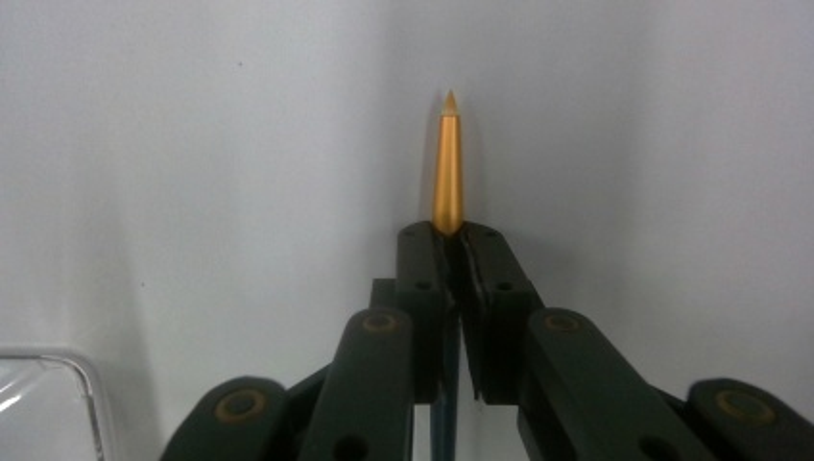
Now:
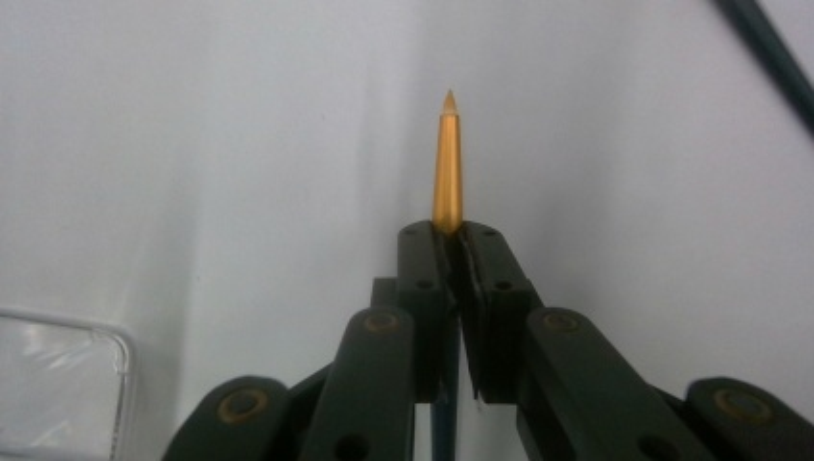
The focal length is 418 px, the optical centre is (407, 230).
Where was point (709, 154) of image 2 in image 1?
[762, 33]
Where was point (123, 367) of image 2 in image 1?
[86, 390]
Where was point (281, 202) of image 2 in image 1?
[216, 180]
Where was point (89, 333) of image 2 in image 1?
[36, 360]
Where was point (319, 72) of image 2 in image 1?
out of view
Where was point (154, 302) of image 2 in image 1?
[100, 316]
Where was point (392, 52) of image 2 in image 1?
out of view
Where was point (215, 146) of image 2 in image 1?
[118, 123]
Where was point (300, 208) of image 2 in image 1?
[241, 184]
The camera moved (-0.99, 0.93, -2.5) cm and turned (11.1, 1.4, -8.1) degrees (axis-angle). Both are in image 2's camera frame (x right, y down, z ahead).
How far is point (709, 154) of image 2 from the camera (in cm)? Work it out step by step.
In image 1: (762, 33)
Lens distortion: small
Corrected for the turn = (762, 33) rotated by (-11.1, -1.4, 8.1) degrees = (742, 173)
Disparity in x = 742 - 709 = 33 px
Pixels from centre = 742 - 407 = 335 px
Depth = (focal length * move right - pixels from centre * move ahead) / disparity = (418 * (-0.99) - 335 * (-2.5)) / 33 = (-413.82 - (-837.5)) / 33 = 423.68 / 33 = 12.8 cm
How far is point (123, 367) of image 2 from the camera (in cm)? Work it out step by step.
In image 1: (86, 390)
Lens distortion: small
Corrected for the turn = (86, 390) rotated by (-11.1, -1.4, 8.1) degrees = (11, 441)
Disparity in x = 11 - 123 = -112 px
Pixels from centre = 11 - 407 = -396 px
Depth = (focal length * move right - pixels from centre * move ahead) / disparity = (418 * (-0.99) - (-396) * (-2.5)) / (-112) = (-413.82 - 990) / (-112) = -1403.82 / (-112) = 12.5 cm
